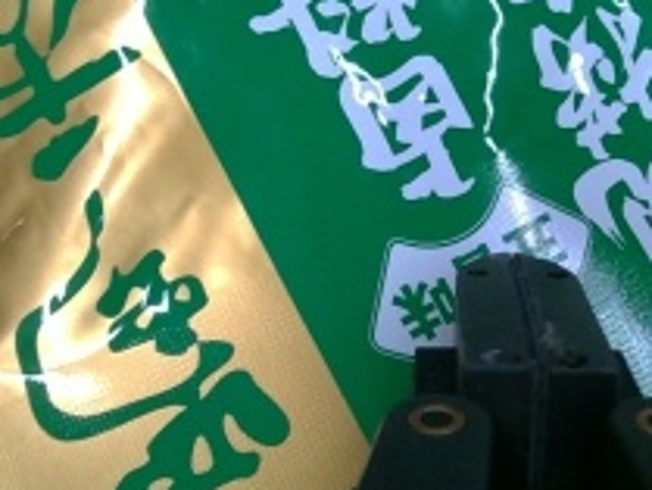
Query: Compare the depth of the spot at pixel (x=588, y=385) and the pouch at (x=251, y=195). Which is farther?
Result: pouch at (x=251, y=195)
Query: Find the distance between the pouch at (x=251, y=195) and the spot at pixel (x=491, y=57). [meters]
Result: 0.048
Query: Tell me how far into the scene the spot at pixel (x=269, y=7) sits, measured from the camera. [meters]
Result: 0.120
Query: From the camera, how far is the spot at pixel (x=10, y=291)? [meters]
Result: 0.112
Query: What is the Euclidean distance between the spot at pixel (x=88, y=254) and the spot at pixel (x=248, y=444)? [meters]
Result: 0.039
